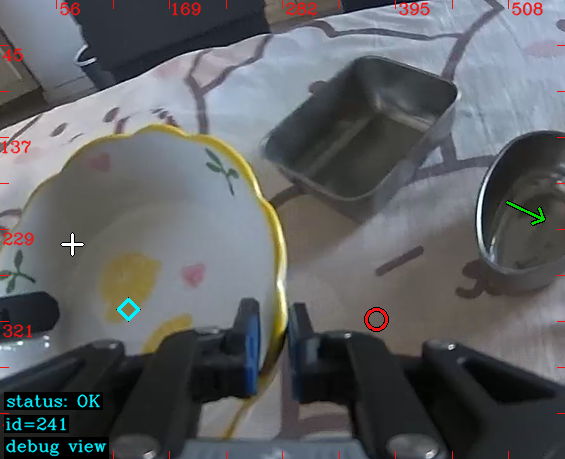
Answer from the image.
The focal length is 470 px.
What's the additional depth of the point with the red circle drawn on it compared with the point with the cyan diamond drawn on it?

0.110 m.

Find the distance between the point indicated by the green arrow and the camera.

0.301 m.

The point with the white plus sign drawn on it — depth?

0.208 m.

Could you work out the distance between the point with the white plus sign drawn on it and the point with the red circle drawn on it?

0.195 m.

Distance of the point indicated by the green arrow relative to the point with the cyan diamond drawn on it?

0.278 m.

